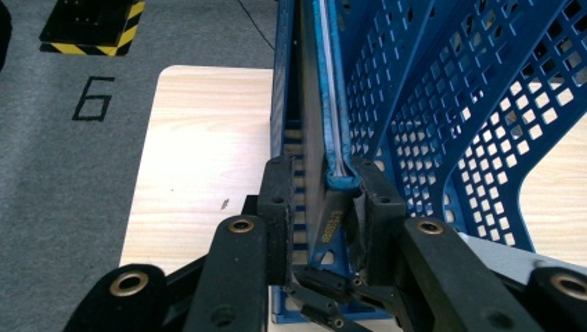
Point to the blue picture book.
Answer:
(335, 104)

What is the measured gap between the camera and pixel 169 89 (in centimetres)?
43.4

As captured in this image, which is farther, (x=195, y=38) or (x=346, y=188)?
(x=195, y=38)

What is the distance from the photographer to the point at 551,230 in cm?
39.7

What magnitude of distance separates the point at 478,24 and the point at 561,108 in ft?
0.351

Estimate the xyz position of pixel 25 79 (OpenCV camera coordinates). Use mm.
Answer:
(-1011, -328, 1127)

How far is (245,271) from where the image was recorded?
0.057m

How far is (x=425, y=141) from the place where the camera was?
32.9 cm

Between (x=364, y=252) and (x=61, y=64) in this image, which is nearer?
(x=364, y=252)

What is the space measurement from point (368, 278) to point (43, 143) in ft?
4.248

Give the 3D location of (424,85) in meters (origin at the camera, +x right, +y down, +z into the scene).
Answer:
(0.145, -0.090, 0.332)

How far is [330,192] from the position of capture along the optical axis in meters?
0.090

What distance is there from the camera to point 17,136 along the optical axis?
1027 mm

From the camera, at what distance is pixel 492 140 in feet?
1.111

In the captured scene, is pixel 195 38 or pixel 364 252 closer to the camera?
pixel 364 252

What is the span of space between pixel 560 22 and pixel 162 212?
0.443 metres

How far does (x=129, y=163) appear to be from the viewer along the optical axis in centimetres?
102.3

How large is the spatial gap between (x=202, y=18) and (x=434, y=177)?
1.359m
